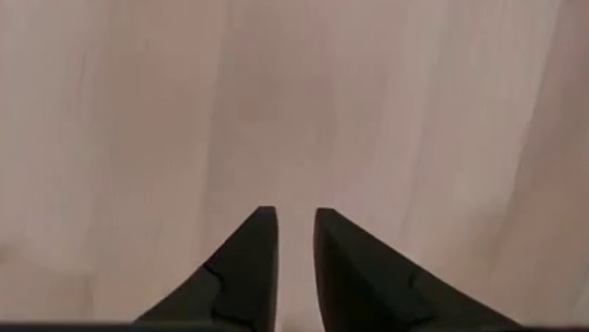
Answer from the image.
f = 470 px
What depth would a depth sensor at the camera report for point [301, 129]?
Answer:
8.1 inches.
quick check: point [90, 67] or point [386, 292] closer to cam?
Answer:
Point [386, 292].
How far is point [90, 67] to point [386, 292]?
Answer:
6.6 inches.
